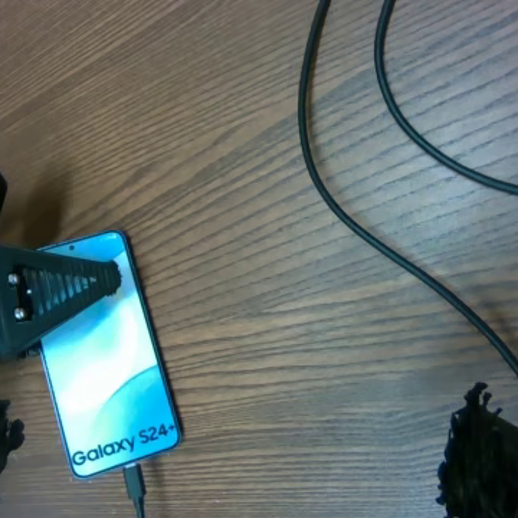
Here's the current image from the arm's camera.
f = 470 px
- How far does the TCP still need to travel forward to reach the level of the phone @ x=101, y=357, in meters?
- 0.196 meters along the approach axis.
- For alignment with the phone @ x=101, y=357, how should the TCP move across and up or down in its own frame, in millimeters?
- It's 92 millimeters left and 129 millimeters down.
